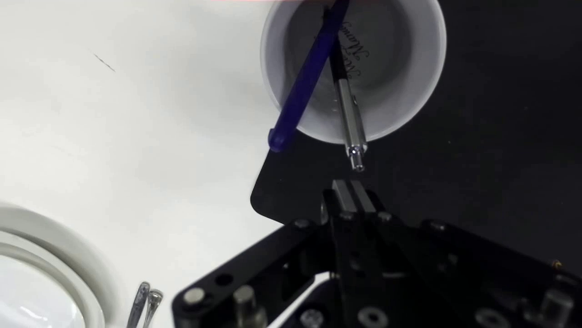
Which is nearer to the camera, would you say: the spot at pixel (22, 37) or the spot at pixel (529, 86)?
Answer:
The spot at pixel (529, 86)
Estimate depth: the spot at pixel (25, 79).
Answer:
290 mm
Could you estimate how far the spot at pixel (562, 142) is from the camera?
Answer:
250 mm
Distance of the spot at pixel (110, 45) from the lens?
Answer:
265 mm
